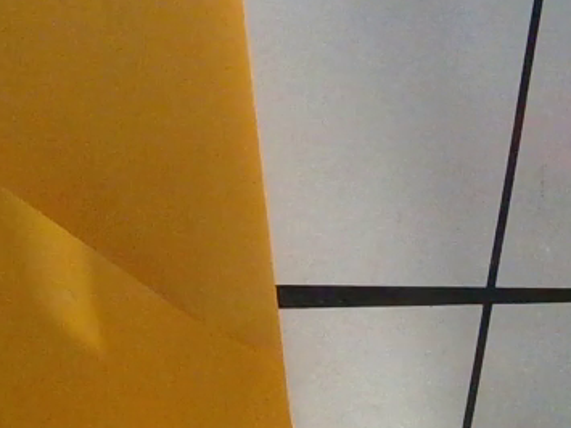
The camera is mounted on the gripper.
In this image, the depth of pixel (73, 403) is roughly 0.077 m.
In the depth comparison of pixel (414, 329) and the paper @ (16, 274), the closer one is the paper @ (16, 274).
The camera sees pixel (465, 60) at a depth of 0.131 m.
Pixel (232, 214) sits 0.093 m from the camera.
